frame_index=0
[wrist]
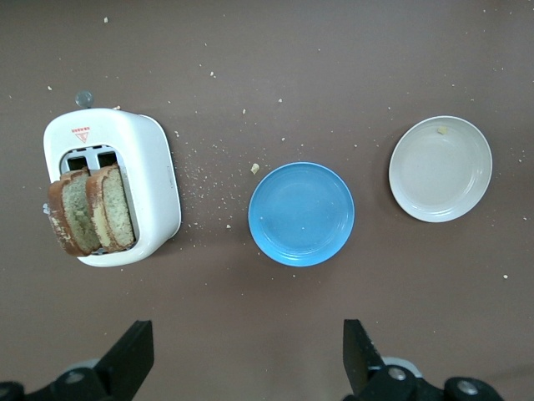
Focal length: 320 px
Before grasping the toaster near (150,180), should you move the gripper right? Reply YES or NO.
NO.
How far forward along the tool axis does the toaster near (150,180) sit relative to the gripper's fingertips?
Still 308 millimetres.
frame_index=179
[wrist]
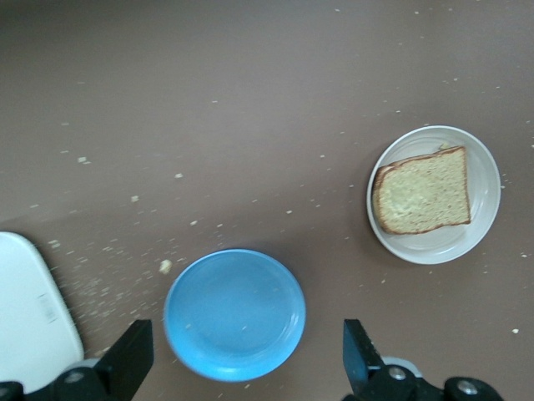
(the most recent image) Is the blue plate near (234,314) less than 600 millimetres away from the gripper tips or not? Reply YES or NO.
YES.
